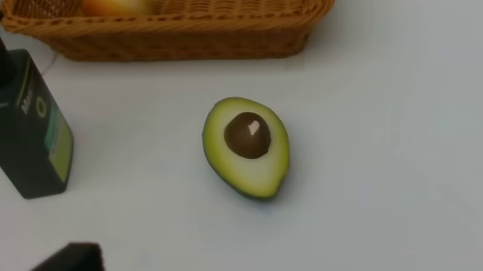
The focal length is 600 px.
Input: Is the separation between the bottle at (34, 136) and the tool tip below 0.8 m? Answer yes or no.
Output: yes
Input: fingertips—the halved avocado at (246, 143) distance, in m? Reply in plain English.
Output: Straight-line range from the fingertips to the halved avocado at (246, 143): 0.325 m.
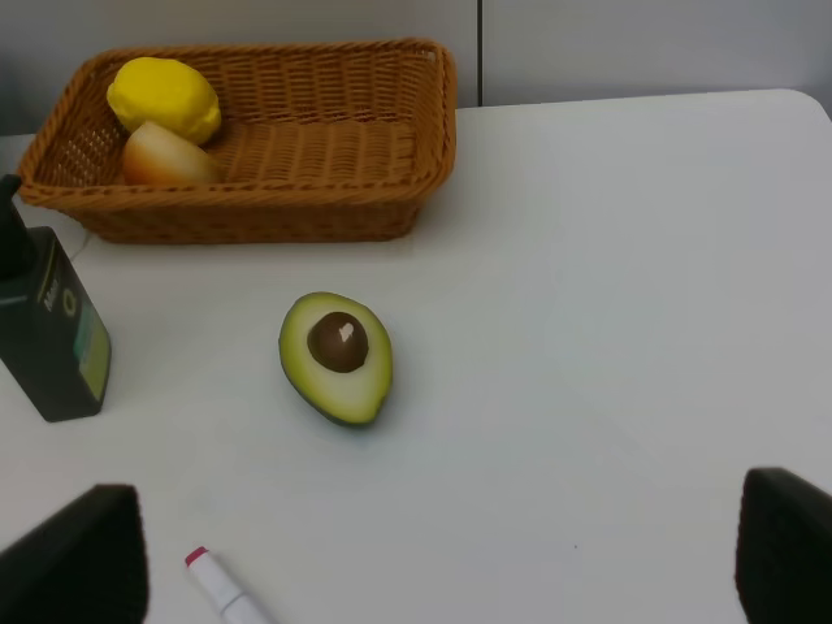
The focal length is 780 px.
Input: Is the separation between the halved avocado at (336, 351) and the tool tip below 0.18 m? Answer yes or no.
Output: no
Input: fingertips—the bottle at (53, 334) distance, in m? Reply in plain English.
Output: Straight-line range from the fingertips to the bottle at (53, 334): 0.360 m.
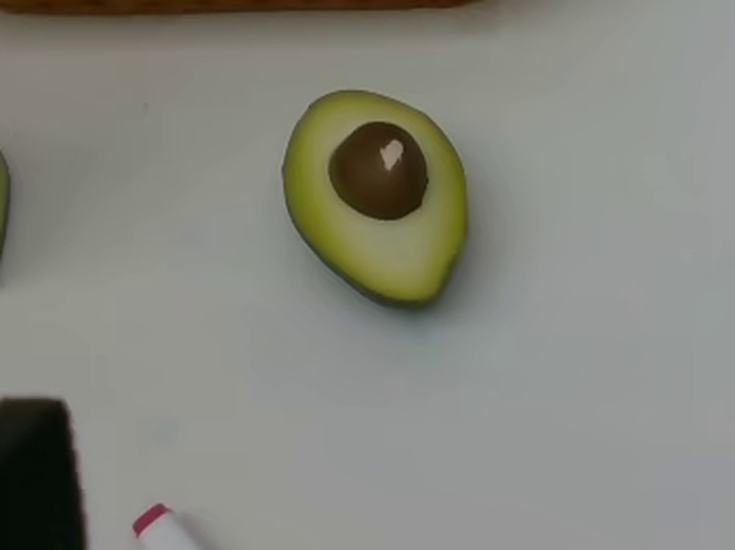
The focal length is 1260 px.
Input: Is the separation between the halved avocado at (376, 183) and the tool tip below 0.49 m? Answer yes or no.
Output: yes
